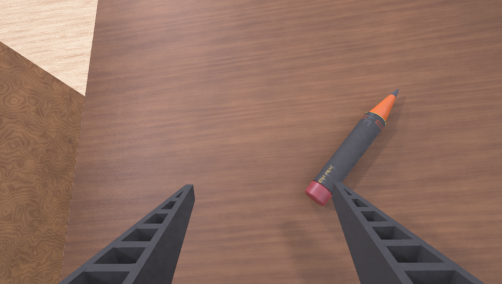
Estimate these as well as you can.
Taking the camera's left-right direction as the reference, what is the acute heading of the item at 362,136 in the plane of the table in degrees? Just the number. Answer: 50
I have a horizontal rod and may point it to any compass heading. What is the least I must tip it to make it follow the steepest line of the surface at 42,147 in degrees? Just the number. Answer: 90
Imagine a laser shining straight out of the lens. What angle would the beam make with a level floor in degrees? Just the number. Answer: 71
